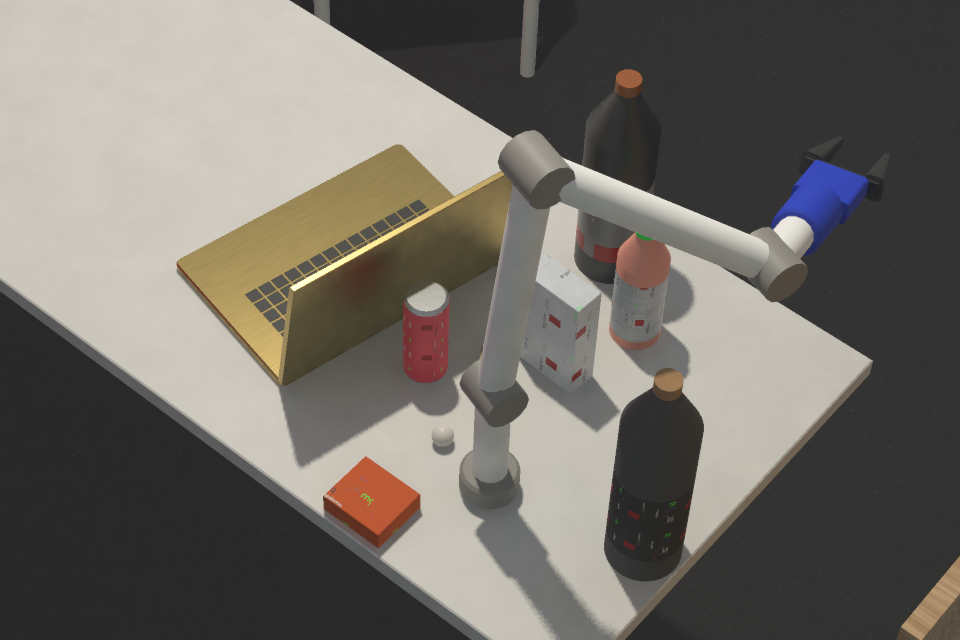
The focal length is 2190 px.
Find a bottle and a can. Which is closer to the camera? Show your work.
Bottle: at (653, 480), depth ≈ 228.5 cm
Can: at (425, 331), depth ≈ 252.0 cm
Depths: 228.5 < 252.0
Closer: bottle
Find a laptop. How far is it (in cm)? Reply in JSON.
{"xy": [357, 282], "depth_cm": 249.1}
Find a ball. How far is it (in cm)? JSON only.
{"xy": [442, 435], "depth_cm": 252.5}
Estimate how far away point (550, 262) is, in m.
2.521
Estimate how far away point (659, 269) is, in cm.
253.7
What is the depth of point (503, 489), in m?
2.467
